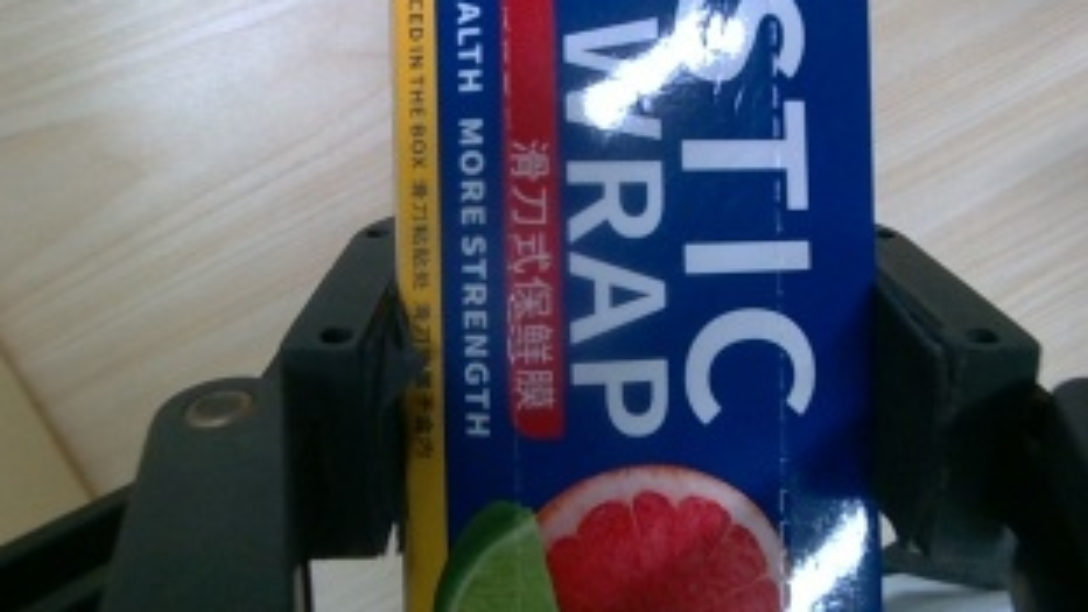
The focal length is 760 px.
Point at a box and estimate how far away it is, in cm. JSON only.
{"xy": [645, 187], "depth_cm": 8.4}
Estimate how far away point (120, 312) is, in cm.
21.8
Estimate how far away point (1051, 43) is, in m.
0.283
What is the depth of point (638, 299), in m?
0.083
